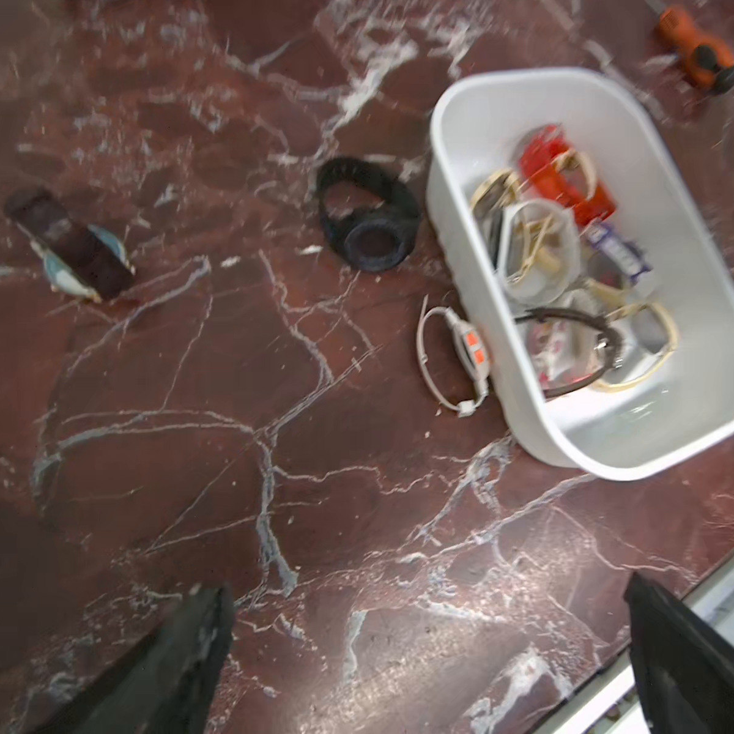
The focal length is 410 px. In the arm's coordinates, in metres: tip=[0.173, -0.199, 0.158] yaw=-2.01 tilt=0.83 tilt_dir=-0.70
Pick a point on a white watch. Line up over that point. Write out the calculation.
White watch: pixel (455, 355)
Where the gripper would land: (356, 547)
Error right in the picture ≈ 0.060 m
Error up in the picture ≈ 0.112 m
Picture right, in the arm's axes = (cos(yaw), sin(yaw)) = (cos(-2.01), sin(-2.01)) = (-0.425, -0.905)
Picture up, in the arm's axes = (-sin(yaw), cos(yaw)) = (0.905, -0.425)
Move = error right * picture right + error up * picture up = 0.060 * (-0.425, -0.905) + 0.112 * (0.905, -0.425) = (0.076, -0.102) m
Goal = tip + move = (0.173, -0.199) + (0.076, -0.102) = (0.249, -0.301) m
Length of the move = sqrt(0.076^2 + (-0.102)^2) = 0.127 m
Lined up before moving (within 0.02 m)? 0.127 >= 0.02, so no
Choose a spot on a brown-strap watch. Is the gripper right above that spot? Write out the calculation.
Brown-strap watch: pixel (70, 245)
Where the gripper would land: (356, 547)
Error right in the picture ≈ -0.141 m
Error up in the picture ≈ 0.125 m
Picture right, in the arm's axes = (cos(yaw), sin(yaw)) = (cos(-2.01), sin(-2.01)) = (-0.425, -0.905)
Picture up, in the arm's axes = (-sin(yaw), cos(yaw)) = (0.905, -0.425)
Move = error right * picture right + error up * picture up = -0.141 * (-0.425, -0.905) + 0.125 * (0.905, -0.425) = (0.173, 0.074) m
Goal = tip + move = (0.173, -0.199) + (0.173, 0.074) = (0.346, -0.125) m
Length of the move = sqrt(0.173^2 + 0.074^2) = 0.188 m
Lined up (within 0.02 m)? 0.188 >= 0.02, so no
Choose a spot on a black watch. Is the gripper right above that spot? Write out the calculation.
Black watch: pixel (369, 216)
Where the gripper would land: (356, 547)
Error right in the picture ≈ -0.007 m, ignoring height (the point only appears right of the landing spot because of the viewpoint)
Error up in the picture ≈ 0.172 m
Picture right, in the arm's axes = (cos(yaw), sin(yaw)) = (cos(-2.01), sin(-2.01)) = (-0.425, -0.905)
Picture up, in the arm's axes = (-sin(yaw), cos(yaw)) = (0.905, -0.425)
Move = error right * picture right + error up * picture up = -0.007 * (-0.425, -0.905) + 0.172 * (0.905, -0.425) = (0.159, -0.067) m
Goal = tip + move = (0.173, -0.199) + (0.159, -0.067) = (0.332, -0.266) m
Length of the move = sqrt(0.159^2 + (-0.067)^2) = 0.173 m
Lined up (within 0.02 m)? 0.173 >= 0.02, so no
